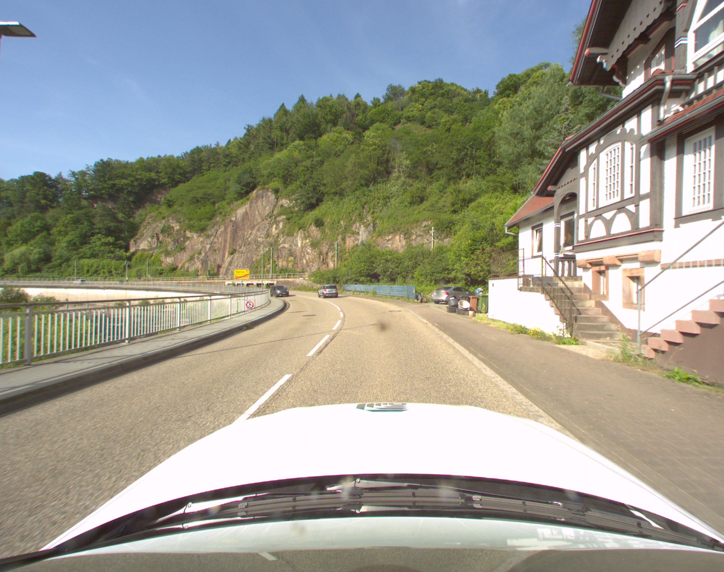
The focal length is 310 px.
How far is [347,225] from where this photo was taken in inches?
2590

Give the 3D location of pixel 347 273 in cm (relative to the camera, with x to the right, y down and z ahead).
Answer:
(-206, -174, 4547)

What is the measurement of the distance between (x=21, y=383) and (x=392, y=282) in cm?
3296

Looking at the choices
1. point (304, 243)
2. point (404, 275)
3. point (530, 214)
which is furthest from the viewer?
point (304, 243)

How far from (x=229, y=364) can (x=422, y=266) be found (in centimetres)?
2973

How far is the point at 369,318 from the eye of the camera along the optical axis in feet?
48.9

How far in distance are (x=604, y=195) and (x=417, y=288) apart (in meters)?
22.1

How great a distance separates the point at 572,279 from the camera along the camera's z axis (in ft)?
32.5

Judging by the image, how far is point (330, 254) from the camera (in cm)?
6733

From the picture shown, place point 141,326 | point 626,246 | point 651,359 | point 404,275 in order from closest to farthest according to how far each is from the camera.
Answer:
point 651,359 → point 626,246 → point 141,326 → point 404,275

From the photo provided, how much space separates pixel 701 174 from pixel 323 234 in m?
67.6

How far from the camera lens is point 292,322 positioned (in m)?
15.2

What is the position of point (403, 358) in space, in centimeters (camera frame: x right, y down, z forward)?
(89, 149, 643)

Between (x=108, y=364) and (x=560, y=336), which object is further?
(x=560, y=336)

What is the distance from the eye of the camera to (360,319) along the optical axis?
14.4 m

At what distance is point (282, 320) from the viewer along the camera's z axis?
1619cm

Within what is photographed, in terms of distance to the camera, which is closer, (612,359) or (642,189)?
(612,359)

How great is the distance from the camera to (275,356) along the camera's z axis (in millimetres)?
7269

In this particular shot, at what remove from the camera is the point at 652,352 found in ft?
16.9

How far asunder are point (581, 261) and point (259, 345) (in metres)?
9.40

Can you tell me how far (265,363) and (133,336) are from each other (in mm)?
5044

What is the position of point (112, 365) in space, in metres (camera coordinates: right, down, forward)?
(-4.98, 1.58, 6.46)

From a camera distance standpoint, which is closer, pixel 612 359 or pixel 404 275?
pixel 612 359
